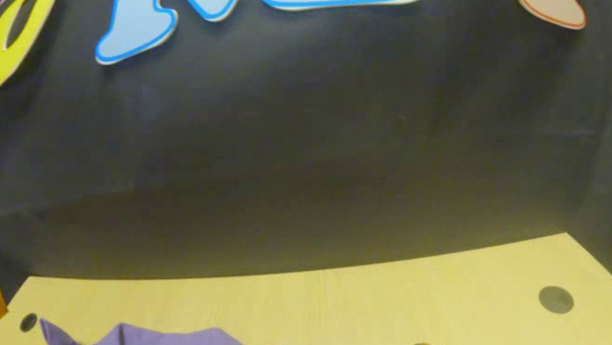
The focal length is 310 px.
The camera is separated from the point at (159, 286) by 38.8 cm.
The range from the camera to the point at (405, 136) is 30.0 cm.
Relative to the camera, the point at (417, 300) sits at a depth of 30.5 cm.
